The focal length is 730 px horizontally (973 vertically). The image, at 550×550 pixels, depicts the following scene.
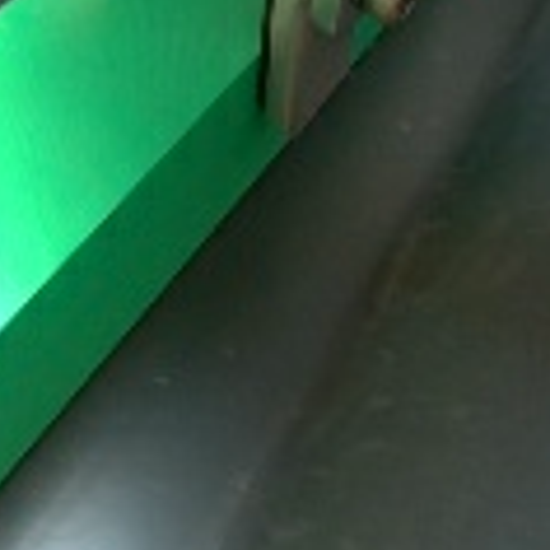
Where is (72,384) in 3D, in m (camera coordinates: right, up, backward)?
(-0.039, -0.016, -0.137)

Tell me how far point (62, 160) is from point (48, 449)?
4.2 cm

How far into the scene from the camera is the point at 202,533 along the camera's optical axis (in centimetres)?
13.6

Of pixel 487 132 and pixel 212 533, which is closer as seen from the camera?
pixel 212 533

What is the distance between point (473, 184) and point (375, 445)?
0.05 meters

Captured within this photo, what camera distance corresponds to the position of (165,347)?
0.15m

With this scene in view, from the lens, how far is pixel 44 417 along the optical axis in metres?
0.14

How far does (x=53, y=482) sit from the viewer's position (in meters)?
0.13

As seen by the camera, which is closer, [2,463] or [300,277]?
[2,463]

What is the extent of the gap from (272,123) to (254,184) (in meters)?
0.01

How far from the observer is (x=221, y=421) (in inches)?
5.66

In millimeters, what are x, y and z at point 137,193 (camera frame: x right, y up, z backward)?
(-24, 10, -123)

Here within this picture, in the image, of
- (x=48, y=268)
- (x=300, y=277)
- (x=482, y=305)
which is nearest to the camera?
(x=48, y=268)

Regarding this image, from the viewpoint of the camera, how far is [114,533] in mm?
133

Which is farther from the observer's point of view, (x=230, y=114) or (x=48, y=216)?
(x=230, y=114)

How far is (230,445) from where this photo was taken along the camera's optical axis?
0.14 meters

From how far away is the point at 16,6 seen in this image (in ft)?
0.43

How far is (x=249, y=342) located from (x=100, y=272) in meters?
0.04

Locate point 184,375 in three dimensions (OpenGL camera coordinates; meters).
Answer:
(-0.018, -0.015, -0.146)

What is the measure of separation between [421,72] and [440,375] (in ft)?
0.25

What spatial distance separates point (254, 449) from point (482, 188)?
0.06 meters

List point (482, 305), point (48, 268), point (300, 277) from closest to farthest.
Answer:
point (48, 268) < point (482, 305) < point (300, 277)

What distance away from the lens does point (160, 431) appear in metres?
0.14
